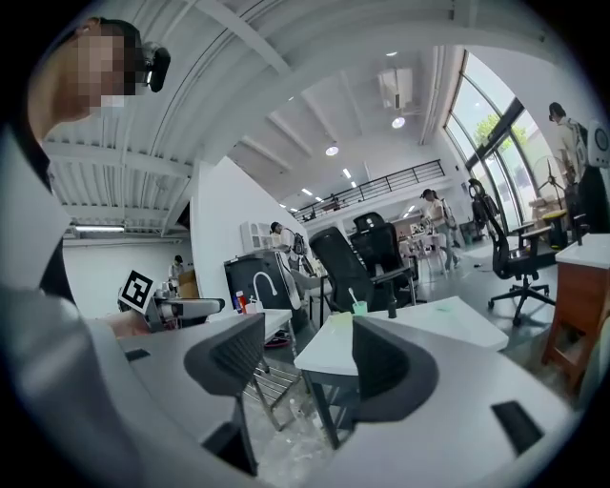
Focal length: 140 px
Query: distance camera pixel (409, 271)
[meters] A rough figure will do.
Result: 0.8 m
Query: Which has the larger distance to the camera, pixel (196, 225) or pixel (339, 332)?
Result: Pixel (196, 225)
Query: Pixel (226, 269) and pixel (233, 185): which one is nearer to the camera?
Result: Pixel (226, 269)
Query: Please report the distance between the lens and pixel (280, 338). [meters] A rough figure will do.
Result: 1.3 m
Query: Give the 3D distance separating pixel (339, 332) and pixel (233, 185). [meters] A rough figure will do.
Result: 3.4 m
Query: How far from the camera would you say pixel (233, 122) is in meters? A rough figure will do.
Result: 1.2 m
